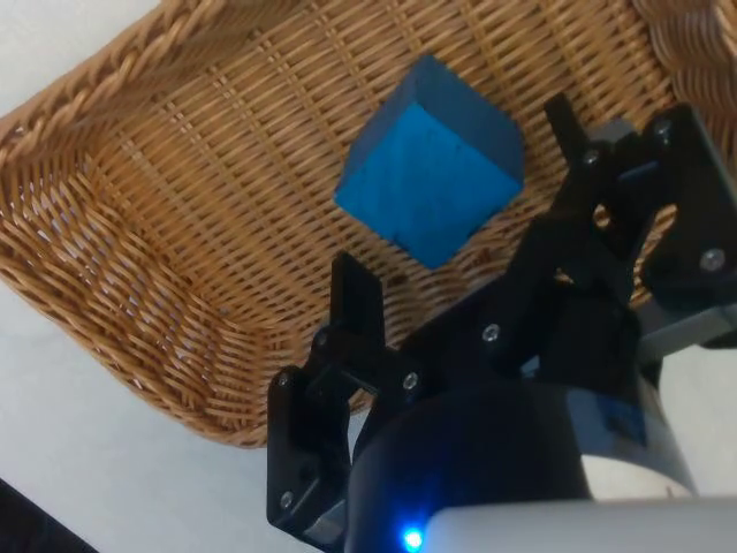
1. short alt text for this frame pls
Gripper above cube in wicker basket
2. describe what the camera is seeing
A black robot gripper is positioned over a brown wicker basket with a blue cube in it, on a pale surface.
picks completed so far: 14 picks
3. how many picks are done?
14 picks are done so far.
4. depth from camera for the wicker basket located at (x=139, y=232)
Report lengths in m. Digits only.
0.339
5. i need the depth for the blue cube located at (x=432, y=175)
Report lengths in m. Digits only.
0.241
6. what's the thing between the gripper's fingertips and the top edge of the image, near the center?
It's a blue cube.
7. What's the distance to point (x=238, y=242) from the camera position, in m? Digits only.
0.337
